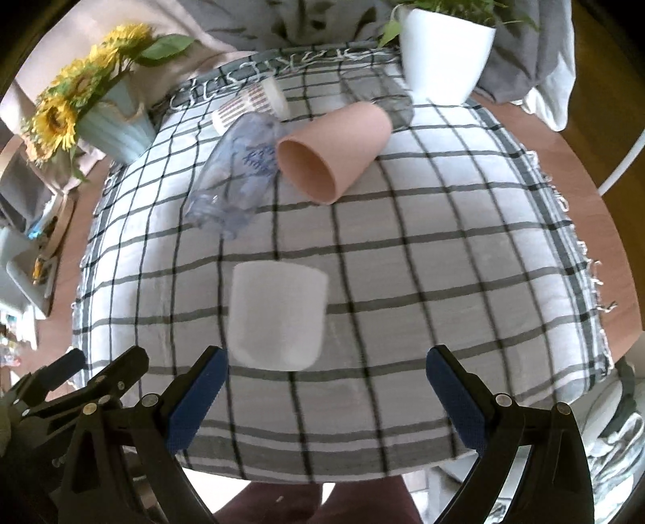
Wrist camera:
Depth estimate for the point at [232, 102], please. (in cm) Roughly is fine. Approx. 24 centimetres
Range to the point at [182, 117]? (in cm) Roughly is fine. Approx. 35 centimetres
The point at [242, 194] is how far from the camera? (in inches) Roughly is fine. Approx. 8 inches
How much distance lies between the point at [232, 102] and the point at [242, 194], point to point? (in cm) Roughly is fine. Approx. 17 centimetres
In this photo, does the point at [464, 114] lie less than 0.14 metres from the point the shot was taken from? No
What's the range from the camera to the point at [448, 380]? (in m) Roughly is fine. Approx. 0.08 metres
